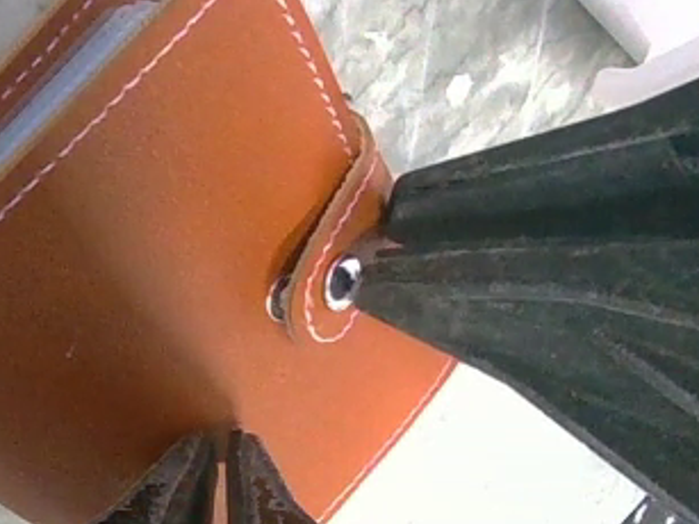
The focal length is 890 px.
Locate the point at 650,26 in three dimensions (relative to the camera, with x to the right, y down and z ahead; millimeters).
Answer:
(62, -49, 199)

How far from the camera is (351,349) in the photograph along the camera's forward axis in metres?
0.162

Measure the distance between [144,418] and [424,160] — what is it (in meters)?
0.089

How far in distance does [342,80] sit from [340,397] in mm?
58

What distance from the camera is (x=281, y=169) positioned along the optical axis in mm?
134

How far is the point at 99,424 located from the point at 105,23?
5.7 centimetres

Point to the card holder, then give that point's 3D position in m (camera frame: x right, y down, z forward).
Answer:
(105, 226), at (-0.032, -0.005, 0.115)

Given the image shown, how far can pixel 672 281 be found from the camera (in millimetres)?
109

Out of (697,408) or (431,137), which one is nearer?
(697,408)

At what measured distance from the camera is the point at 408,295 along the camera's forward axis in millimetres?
136

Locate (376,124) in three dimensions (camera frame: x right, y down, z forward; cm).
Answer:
(0.5, -2.6, 17.9)

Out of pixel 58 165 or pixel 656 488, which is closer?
pixel 58 165

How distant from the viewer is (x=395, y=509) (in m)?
0.232

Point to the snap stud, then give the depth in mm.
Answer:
(338,274), 144 mm

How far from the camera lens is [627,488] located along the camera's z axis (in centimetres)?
35.5

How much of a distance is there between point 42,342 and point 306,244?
0.151 feet

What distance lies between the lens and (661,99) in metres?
0.124

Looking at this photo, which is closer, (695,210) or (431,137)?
(695,210)

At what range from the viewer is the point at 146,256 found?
0.121 m
